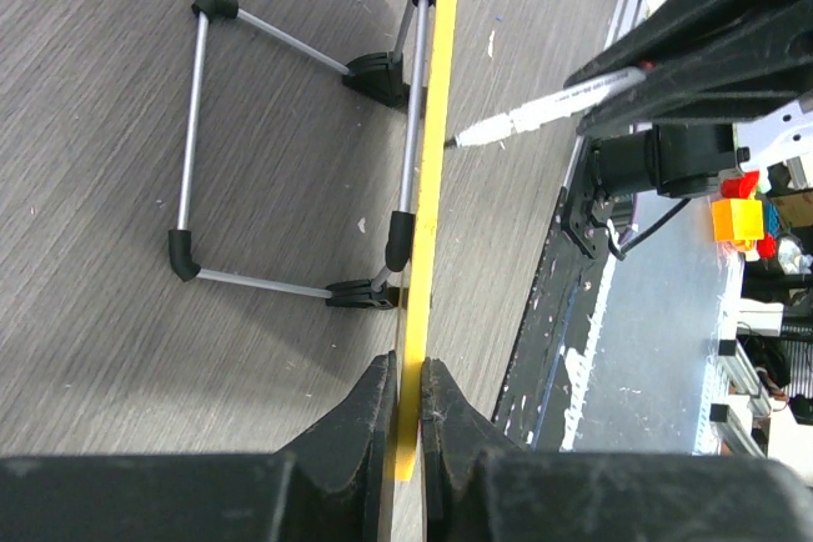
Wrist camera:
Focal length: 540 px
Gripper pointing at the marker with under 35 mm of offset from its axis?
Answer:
no
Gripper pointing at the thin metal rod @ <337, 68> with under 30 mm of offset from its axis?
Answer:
no
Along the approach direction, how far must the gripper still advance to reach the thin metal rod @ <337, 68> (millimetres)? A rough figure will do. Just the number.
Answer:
257
